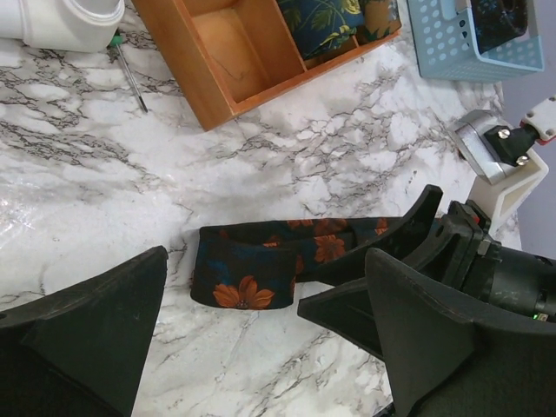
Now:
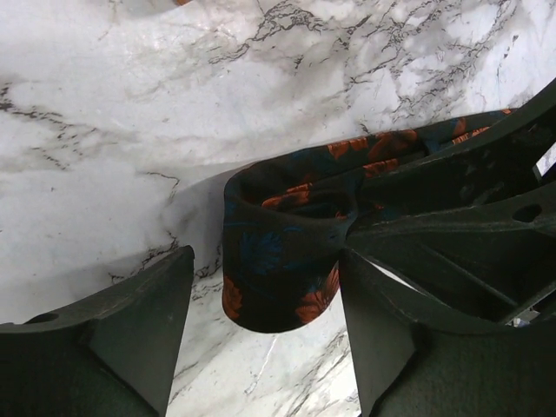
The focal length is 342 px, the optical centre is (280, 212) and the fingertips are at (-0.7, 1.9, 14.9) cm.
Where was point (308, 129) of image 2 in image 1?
[269, 200]
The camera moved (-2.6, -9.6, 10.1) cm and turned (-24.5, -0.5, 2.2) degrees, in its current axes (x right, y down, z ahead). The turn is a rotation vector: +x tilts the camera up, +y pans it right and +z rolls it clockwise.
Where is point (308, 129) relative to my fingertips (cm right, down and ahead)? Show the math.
Match in image 1: (269, 200)
Lens distortion: small
Without the rotation = (269, 200) rotated by (24.5, 0.5, -2.2) degrees = (267, 42)
Shift in y = 42 - 129 = -87 px
Pixels from centre = 42 - 212 = -170 px
Depth = (focal length * move down - pixels from centre * move ahead) / shift = (342 * (-9.6) - (-170) * 10.1) / (-87) = (-3283.2 - (-1717)) / (-87) = -1566.2 / (-87) = 18.0 cm
Right of the camera = (x - centre x) * depth / focal length = (308 - 280) * 18.0 / 342 = 1.5 cm
Down from the camera = (y - centre y) * depth / focal length = (129 - 212) * 18.0 / 342 = -4.4 cm
Offset = (right, down, depth) - fingertips = (1.5, -4.4, 18.0) - (-0.7, 1.9, 14.9) = (2.2, -6.3, 3.1) cm
Is that point where the fingertips would close? no
